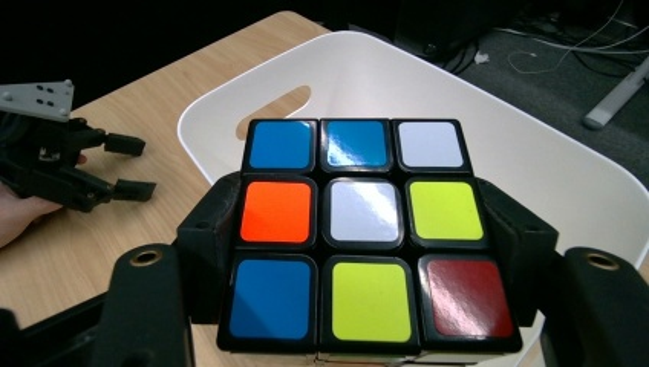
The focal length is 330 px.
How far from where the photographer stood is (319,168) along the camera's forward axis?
0.286ft

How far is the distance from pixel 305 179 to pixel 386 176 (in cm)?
2.1

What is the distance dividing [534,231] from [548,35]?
2056 millimetres

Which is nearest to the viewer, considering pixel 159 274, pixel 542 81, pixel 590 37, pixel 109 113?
pixel 159 274

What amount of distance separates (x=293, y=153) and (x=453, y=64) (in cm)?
167.2

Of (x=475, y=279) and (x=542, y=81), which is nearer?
(x=475, y=279)

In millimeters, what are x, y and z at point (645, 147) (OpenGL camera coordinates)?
(1184, 136, -1214)

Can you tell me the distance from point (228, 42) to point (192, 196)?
316 mm

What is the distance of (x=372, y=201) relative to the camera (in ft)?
0.264

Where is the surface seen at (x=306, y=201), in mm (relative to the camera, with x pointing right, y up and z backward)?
(-4, -4, -81)

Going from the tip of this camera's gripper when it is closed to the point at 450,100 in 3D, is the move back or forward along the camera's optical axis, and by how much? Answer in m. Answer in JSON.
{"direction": "forward", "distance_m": 0.142}

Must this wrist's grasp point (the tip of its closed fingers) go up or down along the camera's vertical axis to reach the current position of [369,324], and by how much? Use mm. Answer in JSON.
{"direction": "down", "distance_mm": 19}

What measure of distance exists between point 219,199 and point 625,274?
3.31 inches

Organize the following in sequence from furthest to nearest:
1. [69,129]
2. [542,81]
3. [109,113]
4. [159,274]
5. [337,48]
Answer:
1. [542,81]
2. [109,113]
3. [69,129]
4. [337,48]
5. [159,274]

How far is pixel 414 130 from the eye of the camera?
92mm

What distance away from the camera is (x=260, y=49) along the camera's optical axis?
0.542 meters

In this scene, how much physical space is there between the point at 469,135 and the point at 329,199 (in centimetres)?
21.4

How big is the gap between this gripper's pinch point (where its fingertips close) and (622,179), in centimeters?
17.9

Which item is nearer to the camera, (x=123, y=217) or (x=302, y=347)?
(x=302, y=347)

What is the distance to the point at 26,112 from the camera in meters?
0.265

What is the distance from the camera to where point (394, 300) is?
0.216 ft

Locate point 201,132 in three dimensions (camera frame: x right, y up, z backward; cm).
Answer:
(-9.2, 4.0, -25.2)

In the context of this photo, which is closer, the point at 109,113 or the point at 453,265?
the point at 453,265

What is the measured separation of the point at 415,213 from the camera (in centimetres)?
7.8

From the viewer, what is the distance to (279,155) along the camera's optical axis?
0.089 metres

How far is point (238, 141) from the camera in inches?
11.41

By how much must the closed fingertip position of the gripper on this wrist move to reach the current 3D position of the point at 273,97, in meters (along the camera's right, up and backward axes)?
(-0.052, 0.084, -0.175)
